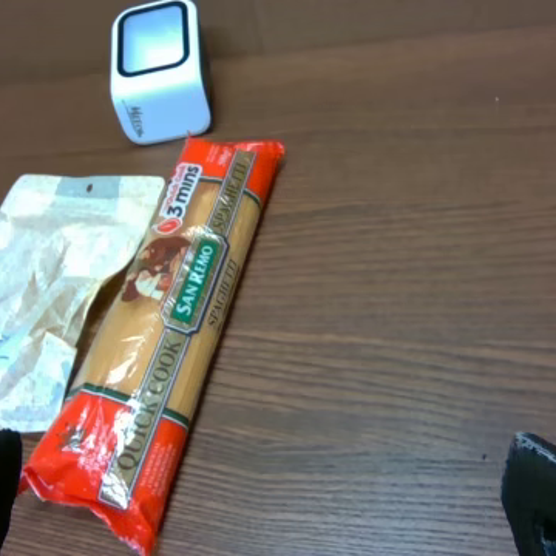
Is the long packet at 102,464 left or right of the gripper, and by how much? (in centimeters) 8.3 left
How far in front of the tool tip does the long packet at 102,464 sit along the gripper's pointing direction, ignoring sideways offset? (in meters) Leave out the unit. 0.125
